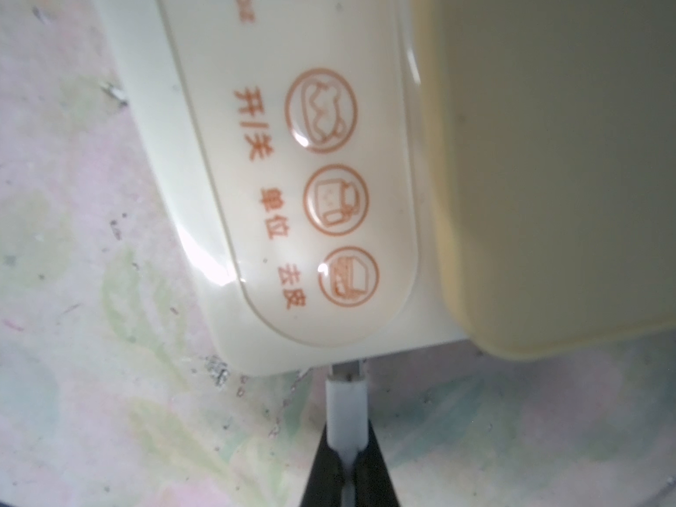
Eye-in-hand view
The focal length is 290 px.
From where the picture was taken, the surface at <29, 342> is about 85 millimetres away.
Checking the surface at <442, 422> against the surface at <339, 425>, the farther from the camera turns out to be the surface at <442, 422>.
Of the two, the surface at <114, 212> and the surface at <423, 495>, the farther is the surface at <423, 495>.
Looking through the camera, the surface at <366, 479> is about 67 millimetres away.
